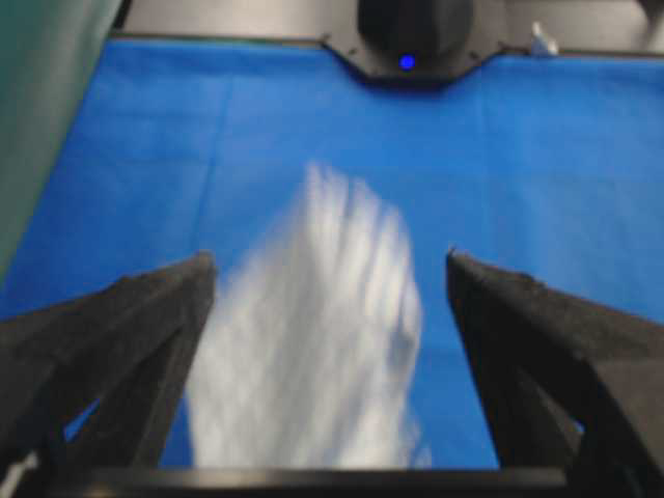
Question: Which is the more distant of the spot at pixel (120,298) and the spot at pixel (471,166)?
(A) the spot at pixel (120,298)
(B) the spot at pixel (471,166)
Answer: B

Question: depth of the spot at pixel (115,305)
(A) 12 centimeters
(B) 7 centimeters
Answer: A

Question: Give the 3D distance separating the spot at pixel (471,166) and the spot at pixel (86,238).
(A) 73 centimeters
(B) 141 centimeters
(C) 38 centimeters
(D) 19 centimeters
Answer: C

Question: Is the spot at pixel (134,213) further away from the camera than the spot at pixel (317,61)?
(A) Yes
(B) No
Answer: B

